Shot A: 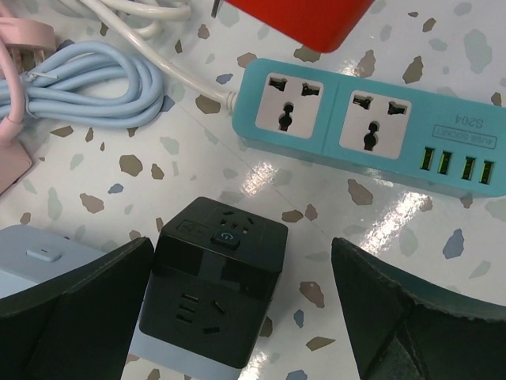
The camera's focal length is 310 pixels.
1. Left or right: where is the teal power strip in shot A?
Right
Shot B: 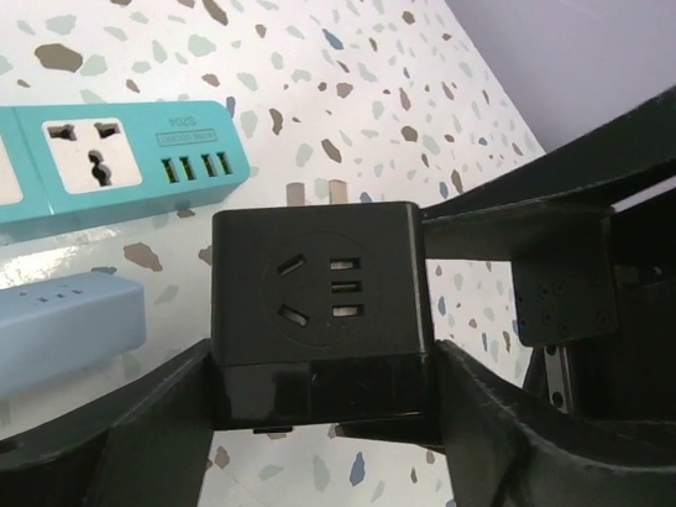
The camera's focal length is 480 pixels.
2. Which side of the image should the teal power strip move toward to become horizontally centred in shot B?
Right
